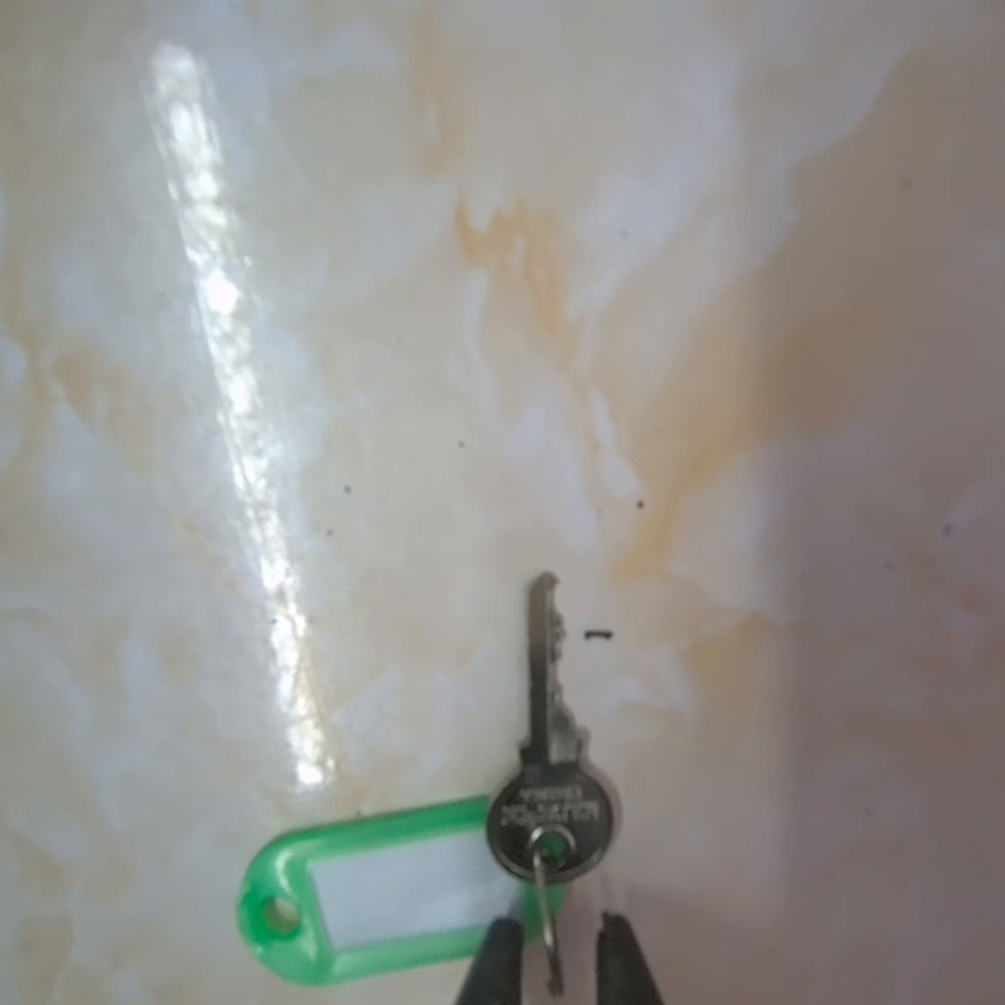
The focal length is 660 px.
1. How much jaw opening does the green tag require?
2.4 centimeters.
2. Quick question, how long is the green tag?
4.0 centimeters.
